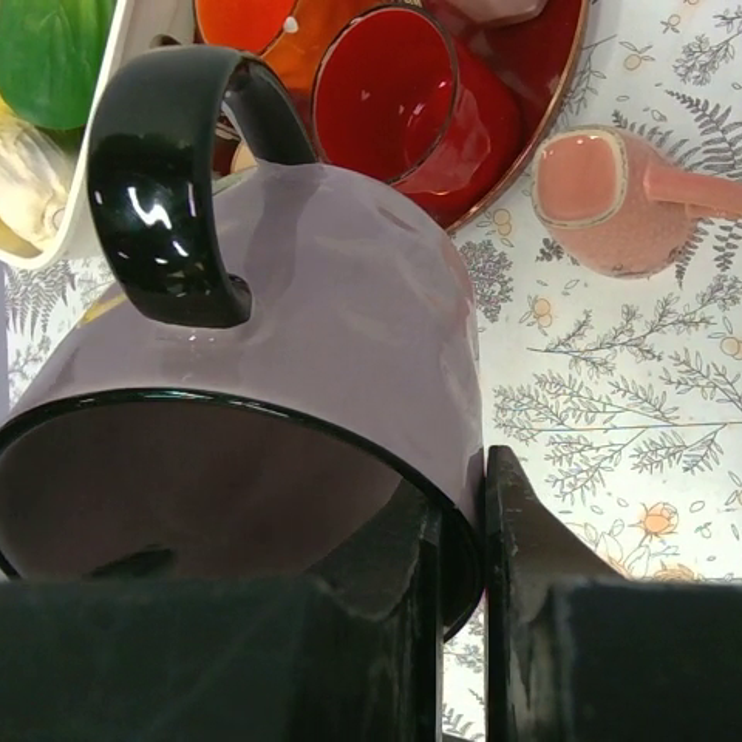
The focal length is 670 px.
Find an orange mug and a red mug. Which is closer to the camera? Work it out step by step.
Orange mug: at (620, 201), depth ≈ 27.4 cm
Red mug: at (416, 112), depth ≈ 40.3 cm
Comparison: 27.4 < 40.3
Closer: orange mug
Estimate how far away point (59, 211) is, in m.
0.49
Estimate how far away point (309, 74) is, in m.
0.40
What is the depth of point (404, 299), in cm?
12.8
